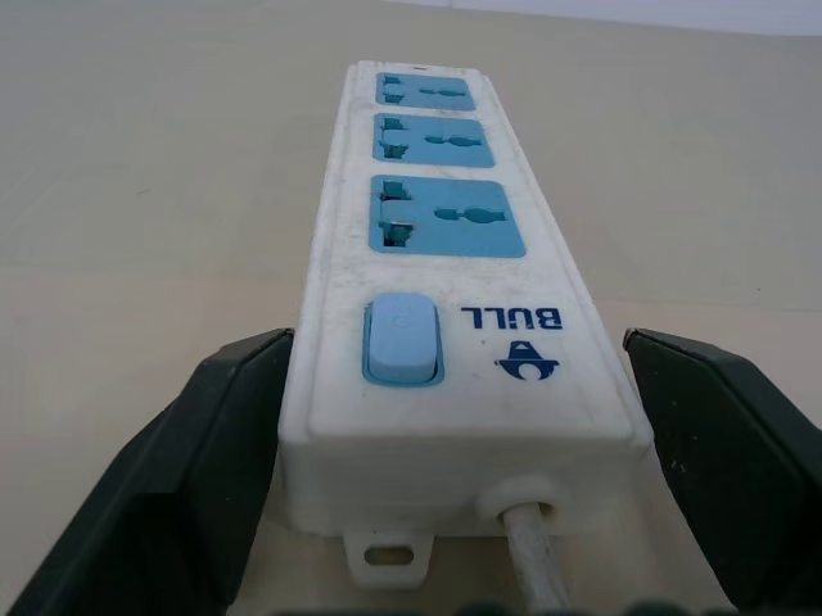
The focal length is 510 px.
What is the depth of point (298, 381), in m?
0.075
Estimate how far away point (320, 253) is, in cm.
9.9
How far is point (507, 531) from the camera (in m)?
0.077
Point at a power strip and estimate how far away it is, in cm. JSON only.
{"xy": [443, 257], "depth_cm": 10.0}
